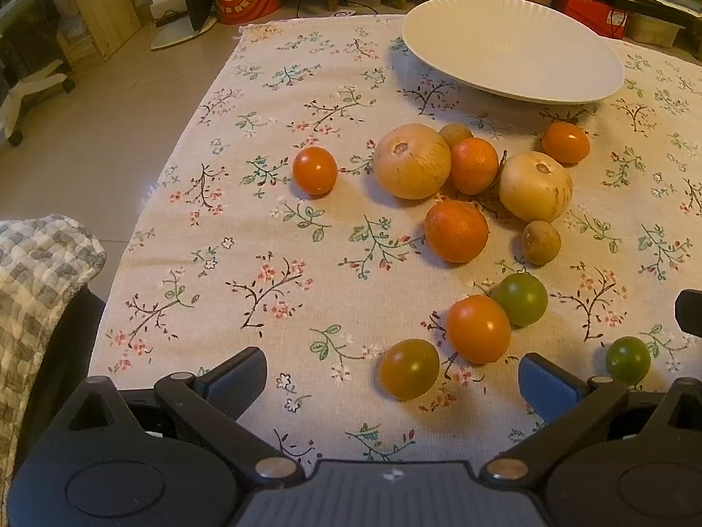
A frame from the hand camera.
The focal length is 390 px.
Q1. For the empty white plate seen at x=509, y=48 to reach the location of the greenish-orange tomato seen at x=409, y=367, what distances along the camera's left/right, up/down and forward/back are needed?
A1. left 11.5 cm, down 27.7 cm, back 17.2 cm

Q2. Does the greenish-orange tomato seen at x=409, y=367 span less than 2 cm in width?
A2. no

